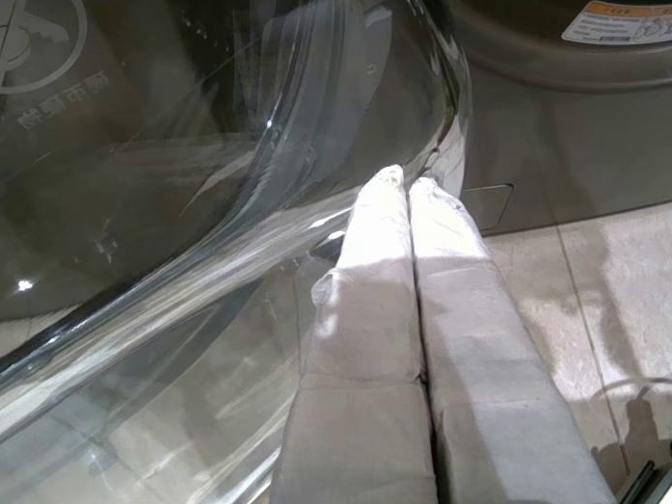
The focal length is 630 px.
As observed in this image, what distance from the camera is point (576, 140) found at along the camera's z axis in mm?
588

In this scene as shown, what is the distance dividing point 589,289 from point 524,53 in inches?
14.53

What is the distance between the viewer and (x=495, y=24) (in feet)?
1.550

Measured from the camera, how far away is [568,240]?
2.563 ft

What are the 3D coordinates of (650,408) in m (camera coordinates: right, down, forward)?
(0.349, 0.174, 0.699)

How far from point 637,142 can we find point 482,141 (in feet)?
0.564

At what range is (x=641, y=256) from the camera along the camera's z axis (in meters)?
0.768

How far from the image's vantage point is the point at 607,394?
0.707 metres

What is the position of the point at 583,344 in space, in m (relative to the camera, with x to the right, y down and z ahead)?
(0.287, 0.107, 0.731)

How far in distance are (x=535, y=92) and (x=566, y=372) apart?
1.167ft

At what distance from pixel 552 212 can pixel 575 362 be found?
176 millimetres

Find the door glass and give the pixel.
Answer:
[118, 175]

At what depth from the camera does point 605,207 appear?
2.478 feet

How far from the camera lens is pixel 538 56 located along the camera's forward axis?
1.628 feet

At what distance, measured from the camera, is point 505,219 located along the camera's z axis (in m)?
0.730
